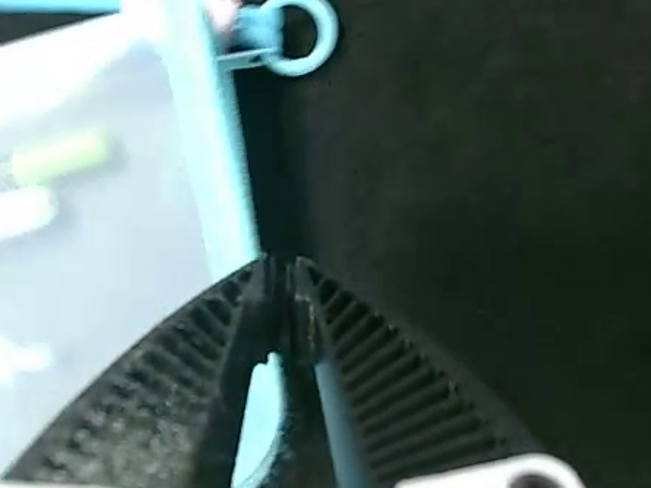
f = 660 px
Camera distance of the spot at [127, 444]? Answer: 9.3 centimetres, roughly.
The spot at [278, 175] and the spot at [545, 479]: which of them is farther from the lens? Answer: The spot at [278, 175] lies farther out.
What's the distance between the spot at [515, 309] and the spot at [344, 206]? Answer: ~5.9 centimetres
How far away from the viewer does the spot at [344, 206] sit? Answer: That's 20.3 centimetres.
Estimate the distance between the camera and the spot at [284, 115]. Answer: The spot at [284, 115] sits about 20.8 centimetres away.
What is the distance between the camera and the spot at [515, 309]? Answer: Somewhere near 19.2 centimetres.
